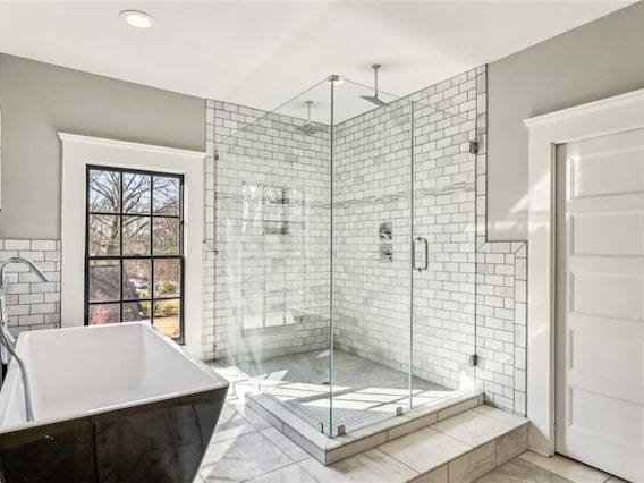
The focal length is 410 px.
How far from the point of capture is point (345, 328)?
344 centimetres

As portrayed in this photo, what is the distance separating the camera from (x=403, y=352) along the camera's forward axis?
3.51 metres

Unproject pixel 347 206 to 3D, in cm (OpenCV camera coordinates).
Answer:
(20, -27, 325)

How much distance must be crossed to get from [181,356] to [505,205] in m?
2.52

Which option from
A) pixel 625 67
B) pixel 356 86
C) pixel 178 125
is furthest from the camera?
pixel 178 125

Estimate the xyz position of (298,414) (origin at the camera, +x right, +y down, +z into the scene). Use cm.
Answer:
(-16, 117, 282)

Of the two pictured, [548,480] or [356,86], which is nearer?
[548,480]

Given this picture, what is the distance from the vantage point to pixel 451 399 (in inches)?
123

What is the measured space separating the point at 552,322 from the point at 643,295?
0.57 metres

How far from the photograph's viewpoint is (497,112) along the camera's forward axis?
3.17 meters

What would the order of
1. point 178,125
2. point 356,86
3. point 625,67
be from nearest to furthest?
point 625,67, point 356,86, point 178,125

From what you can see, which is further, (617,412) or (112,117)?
(112,117)

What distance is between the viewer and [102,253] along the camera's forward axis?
371cm

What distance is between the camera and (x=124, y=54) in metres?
3.27

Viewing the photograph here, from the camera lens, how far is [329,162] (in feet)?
9.80

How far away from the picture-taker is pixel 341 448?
2401 millimetres

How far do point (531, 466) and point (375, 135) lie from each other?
2.67 m

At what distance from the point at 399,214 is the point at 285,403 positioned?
5.67 feet

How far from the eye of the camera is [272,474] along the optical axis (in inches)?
89.7

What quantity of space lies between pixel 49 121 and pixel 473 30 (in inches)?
132

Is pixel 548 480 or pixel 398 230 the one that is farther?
pixel 398 230

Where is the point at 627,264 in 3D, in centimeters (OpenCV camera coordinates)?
(183, 14, 246)

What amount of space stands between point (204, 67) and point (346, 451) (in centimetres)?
310
